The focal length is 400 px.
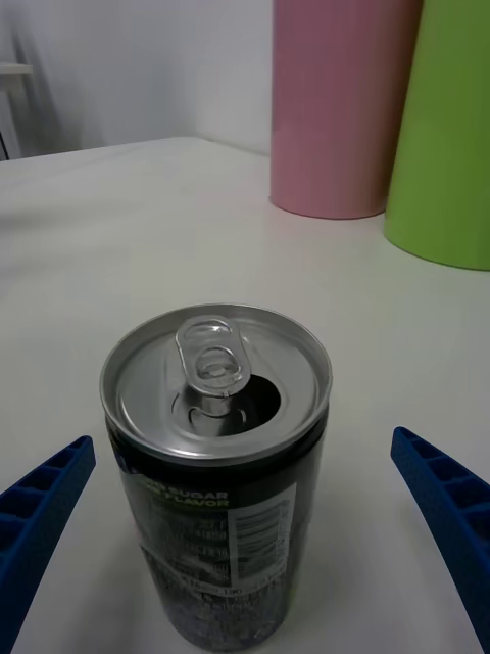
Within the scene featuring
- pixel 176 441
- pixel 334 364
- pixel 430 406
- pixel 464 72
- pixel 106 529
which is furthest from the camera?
pixel 464 72

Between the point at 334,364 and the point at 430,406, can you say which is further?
the point at 334,364

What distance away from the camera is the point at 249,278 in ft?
1.123

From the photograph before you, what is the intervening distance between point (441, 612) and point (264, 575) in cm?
8.3

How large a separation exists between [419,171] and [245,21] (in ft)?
1.598

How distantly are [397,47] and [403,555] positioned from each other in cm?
40.7

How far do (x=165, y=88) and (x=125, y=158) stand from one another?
12.06 inches

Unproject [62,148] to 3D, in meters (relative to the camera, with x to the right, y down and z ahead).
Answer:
(-0.749, -0.763, 1.673)

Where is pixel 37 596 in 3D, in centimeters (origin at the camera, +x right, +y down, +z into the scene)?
(-7.4, 9.7, 14.4)

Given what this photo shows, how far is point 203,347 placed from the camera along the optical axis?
9.6cm

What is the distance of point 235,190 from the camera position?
0.551m

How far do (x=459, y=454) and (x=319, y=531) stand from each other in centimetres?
8.4

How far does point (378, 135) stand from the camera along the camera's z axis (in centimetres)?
40.4

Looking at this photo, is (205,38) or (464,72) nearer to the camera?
(464,72)

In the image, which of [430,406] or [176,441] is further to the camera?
[430,406]

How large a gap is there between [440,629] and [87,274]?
330mm

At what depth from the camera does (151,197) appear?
1.725 feet

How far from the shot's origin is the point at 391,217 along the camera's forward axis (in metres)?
0.396

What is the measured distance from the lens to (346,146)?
0.409 metres

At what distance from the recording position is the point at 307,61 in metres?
0.379

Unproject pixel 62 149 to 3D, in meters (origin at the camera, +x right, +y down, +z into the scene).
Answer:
(-0.753, -0.762, 1.680)

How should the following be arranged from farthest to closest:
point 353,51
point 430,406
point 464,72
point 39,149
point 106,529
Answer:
point 39,149 > point 353,51 > point 464,72 > point 430,406 > point 106,529

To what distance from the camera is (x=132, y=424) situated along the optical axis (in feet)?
0.264
